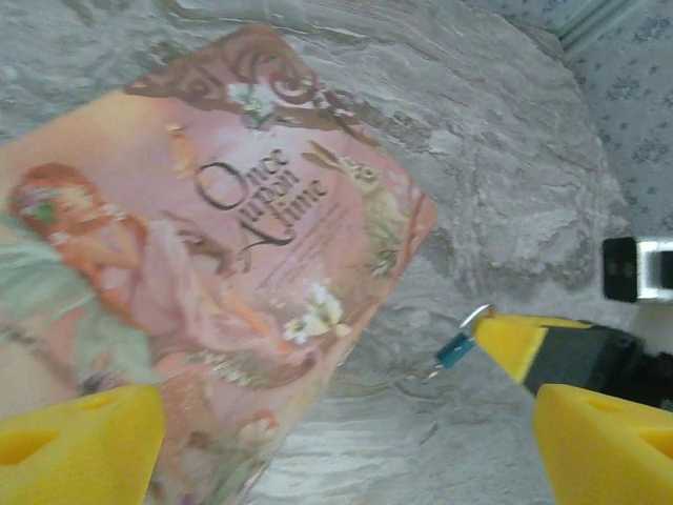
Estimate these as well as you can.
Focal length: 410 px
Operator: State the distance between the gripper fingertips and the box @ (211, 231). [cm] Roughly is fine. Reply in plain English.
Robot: 14 centimeters away.
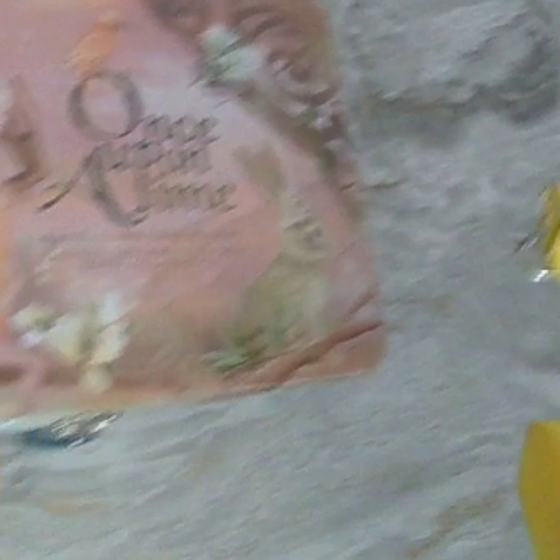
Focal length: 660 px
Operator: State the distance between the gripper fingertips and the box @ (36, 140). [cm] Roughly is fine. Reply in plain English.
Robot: 17 centimeters away.
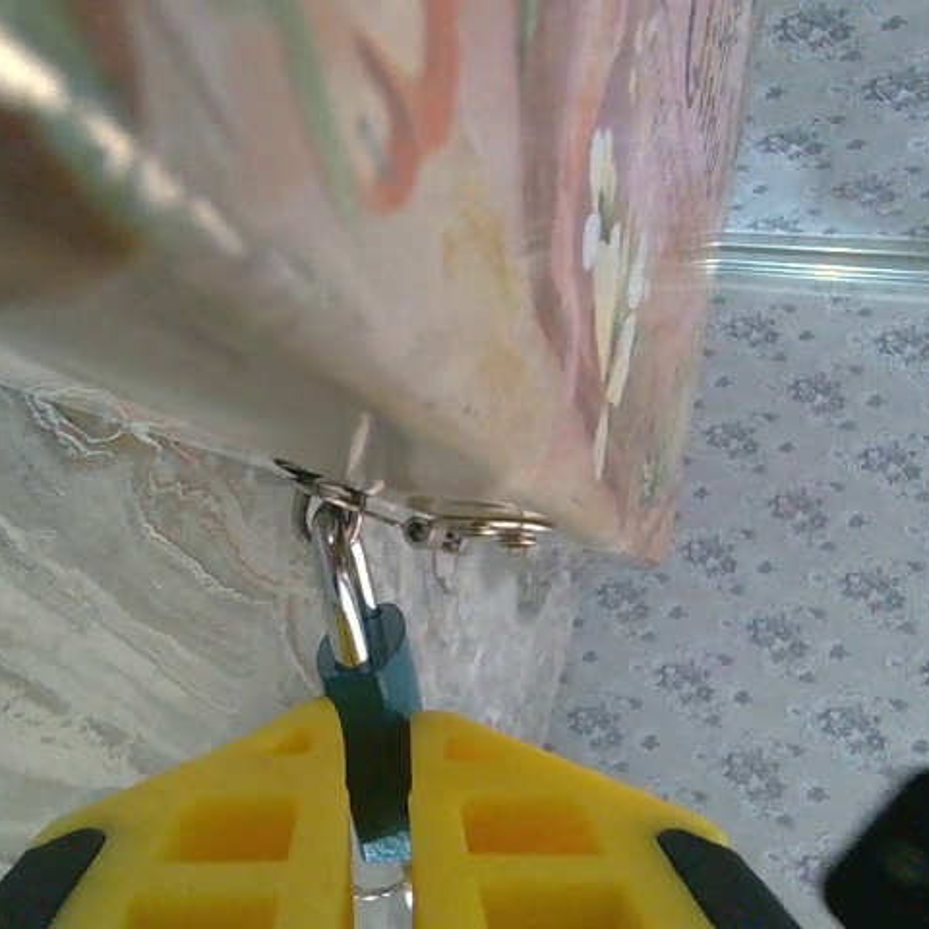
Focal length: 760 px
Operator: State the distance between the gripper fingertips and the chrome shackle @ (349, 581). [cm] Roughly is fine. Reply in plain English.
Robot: 2 centimeters away.
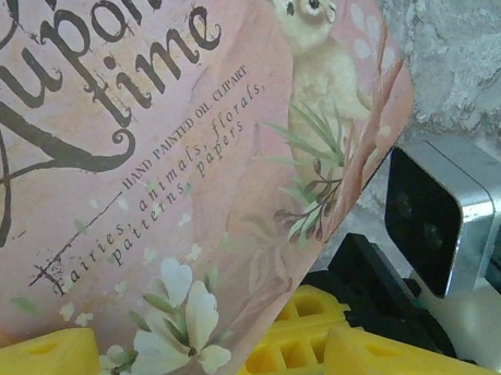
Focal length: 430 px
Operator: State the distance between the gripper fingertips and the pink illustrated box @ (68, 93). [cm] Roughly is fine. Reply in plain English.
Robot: 6 centimeters away.
